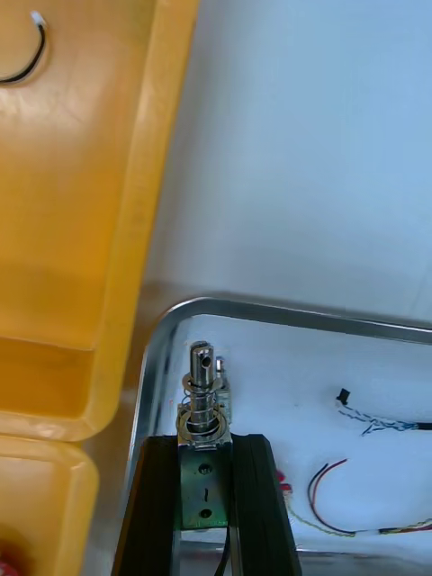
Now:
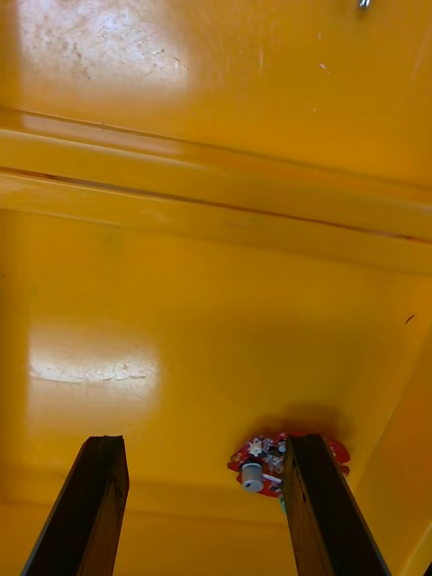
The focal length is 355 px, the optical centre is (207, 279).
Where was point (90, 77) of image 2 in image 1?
out of view
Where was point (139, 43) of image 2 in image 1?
out of view
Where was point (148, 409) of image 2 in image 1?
out of view
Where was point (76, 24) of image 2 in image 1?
out of view
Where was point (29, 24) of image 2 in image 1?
out of view
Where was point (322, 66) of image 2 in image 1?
out of view
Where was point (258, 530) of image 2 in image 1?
out of view
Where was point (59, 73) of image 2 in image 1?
out of view
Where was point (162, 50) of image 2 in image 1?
out of view
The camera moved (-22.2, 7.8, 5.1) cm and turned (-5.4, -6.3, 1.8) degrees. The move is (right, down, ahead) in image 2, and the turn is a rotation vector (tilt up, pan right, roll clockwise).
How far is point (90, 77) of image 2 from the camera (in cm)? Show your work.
Match in image 1: out of view, so can't triangulate
Estimated depth ~ 18.3 cm
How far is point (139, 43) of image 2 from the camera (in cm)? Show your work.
Match in image 1: out of view, so can't triangulate
Estimated depth ~ 17.8 cm
